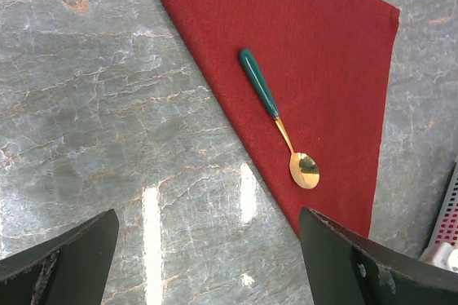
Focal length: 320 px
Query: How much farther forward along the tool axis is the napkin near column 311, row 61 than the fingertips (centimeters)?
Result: 28.9 cm
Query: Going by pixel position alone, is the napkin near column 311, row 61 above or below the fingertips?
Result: above
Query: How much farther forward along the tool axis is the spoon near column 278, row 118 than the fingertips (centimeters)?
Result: 21.0 cm
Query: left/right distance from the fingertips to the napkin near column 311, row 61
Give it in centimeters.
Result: right: 13.1 cm
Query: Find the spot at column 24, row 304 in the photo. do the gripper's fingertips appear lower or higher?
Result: higher
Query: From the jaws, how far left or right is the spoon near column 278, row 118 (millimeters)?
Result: right: 81 mm
